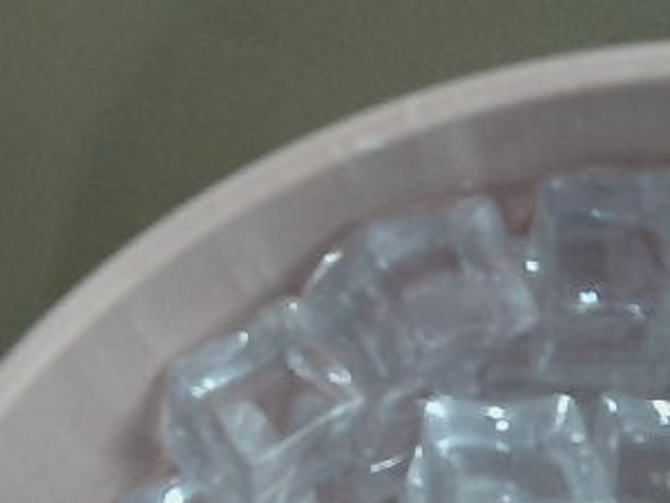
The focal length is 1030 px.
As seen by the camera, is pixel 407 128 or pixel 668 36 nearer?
pixel 407 128

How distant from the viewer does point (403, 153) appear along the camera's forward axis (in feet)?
0.344

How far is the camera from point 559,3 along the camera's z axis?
19.2 centimetres

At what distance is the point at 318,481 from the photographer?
15.3cm

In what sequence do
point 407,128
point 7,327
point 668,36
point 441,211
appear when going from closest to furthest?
point 407,128
point 441,211
point 668,36
point 7,327

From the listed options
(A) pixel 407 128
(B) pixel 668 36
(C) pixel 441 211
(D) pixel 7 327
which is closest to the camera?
(A) pixel 407 128

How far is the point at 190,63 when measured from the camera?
20.3 cm

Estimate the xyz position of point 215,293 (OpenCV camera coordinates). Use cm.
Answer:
(-1.4, 0.5, 12.7)

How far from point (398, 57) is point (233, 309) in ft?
0.258

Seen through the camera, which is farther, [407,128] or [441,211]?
[441,211]

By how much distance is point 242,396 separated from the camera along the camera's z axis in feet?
0.472

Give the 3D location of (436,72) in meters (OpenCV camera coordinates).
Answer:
(0.019, -0.034, 0.196)

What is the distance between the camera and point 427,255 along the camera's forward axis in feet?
0.451

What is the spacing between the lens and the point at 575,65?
0.095 meters

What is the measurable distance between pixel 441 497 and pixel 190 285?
57 mm

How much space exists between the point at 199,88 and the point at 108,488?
85 mm

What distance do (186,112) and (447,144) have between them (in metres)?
0.106

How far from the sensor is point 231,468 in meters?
0.149

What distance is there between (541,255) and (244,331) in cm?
4.2

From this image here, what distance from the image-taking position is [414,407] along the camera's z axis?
147 millimetres

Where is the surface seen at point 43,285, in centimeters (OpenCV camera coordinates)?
(-5.7, 0.7, 21.0)

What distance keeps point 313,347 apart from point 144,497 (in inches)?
1.35

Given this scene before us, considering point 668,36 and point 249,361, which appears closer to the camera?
point 249,361
